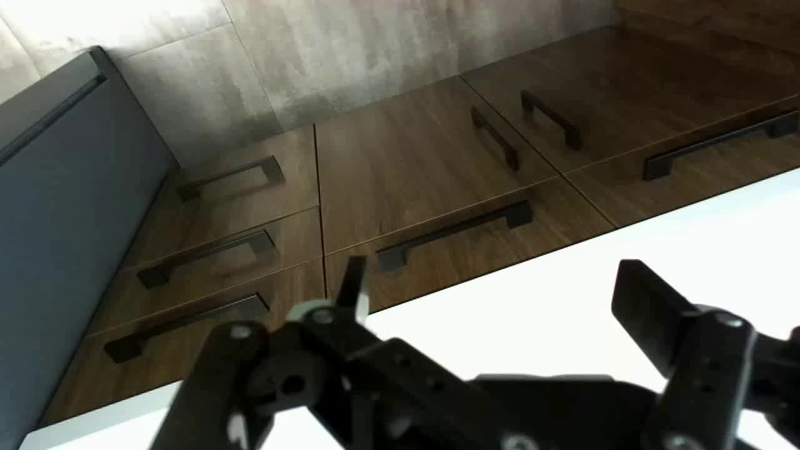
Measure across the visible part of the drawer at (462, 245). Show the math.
Physical size ~ 38.2 cm
Edge pixels: (328, 291), (588, 203)
Size in pixels = sqrt((588 - 328)**2 + (291 - 203)**2) = 274 px
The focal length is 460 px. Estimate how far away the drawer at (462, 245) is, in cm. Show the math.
Distance = focal length * physical size / size in pixels = 460 * 38.2 / 274 = 64.1 cm
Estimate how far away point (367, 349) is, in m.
0.097
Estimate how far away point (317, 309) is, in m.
0.118
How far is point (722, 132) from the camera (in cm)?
67.9
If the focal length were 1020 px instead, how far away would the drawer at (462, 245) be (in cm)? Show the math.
Distance = focal length * physical size / size in pixels = 1020 * 38.2 / 274 = 142.2 cm
